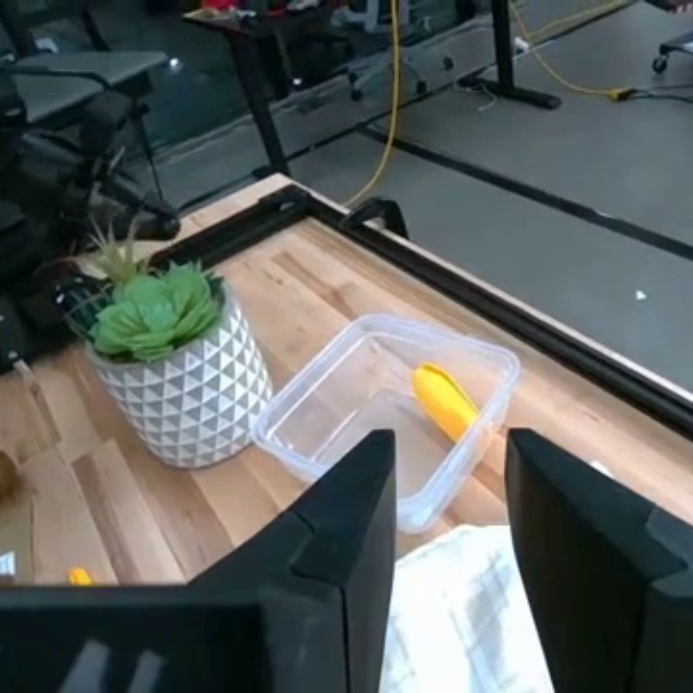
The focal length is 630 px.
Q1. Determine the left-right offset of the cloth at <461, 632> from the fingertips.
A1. For the cloth at <461, 632>: 2.7 cm right.

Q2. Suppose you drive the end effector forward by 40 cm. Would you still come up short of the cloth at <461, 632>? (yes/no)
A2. No.

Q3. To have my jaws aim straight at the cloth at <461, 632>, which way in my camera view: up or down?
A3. Head down to aim at the cloth at <461, 632>.

